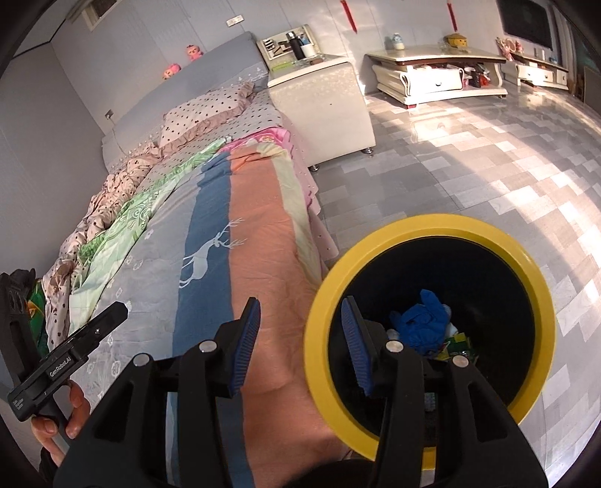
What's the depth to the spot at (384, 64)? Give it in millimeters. 1463 millimeters.
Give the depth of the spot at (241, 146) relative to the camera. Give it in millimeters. 661 millimeters.
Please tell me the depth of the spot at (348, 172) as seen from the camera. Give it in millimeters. 1233 millimeters.
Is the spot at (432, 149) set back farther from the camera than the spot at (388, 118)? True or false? False.
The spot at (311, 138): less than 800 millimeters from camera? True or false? False.
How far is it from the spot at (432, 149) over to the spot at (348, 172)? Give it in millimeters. 542 millimeters.
